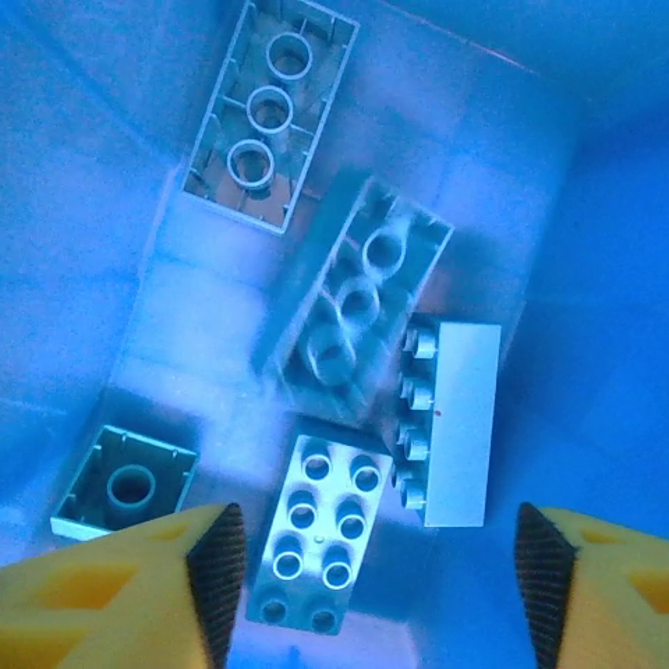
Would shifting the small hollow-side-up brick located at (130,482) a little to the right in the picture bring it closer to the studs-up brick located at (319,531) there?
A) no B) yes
B
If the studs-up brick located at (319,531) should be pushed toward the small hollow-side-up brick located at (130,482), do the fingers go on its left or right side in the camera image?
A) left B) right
B
